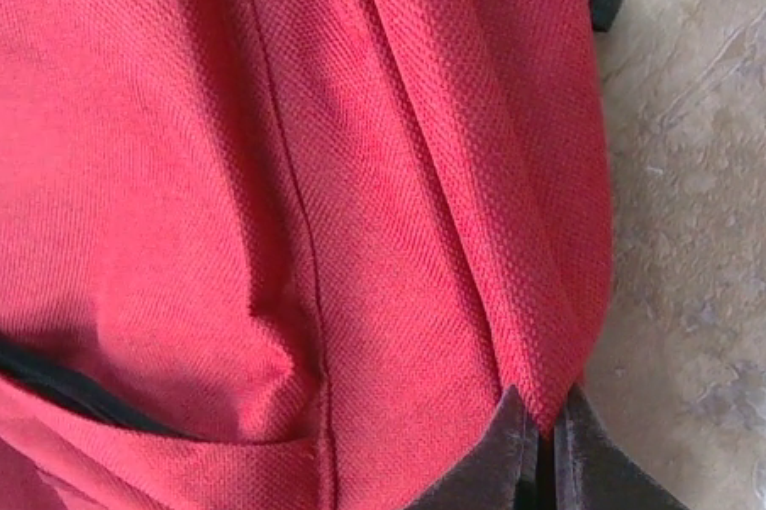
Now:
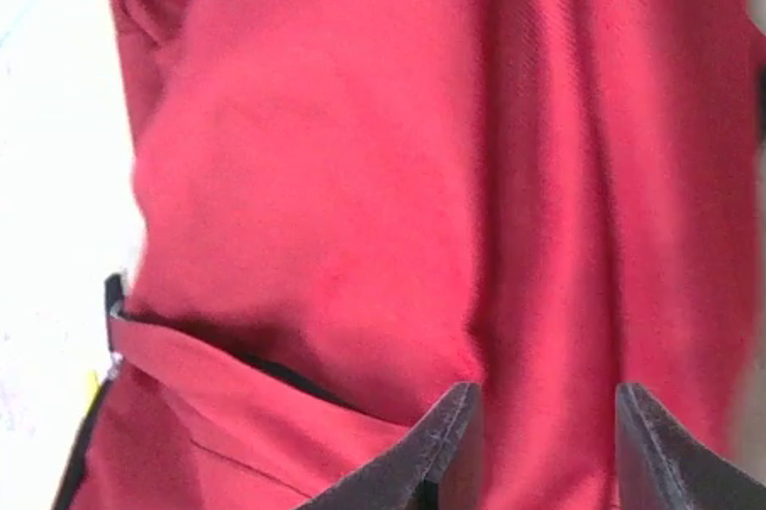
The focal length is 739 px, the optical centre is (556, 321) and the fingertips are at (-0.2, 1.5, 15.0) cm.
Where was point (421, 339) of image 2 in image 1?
[216, 328]
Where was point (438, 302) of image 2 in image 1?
[220, 281]
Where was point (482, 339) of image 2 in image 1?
[278, 317]
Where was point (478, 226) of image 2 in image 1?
[238, 179]
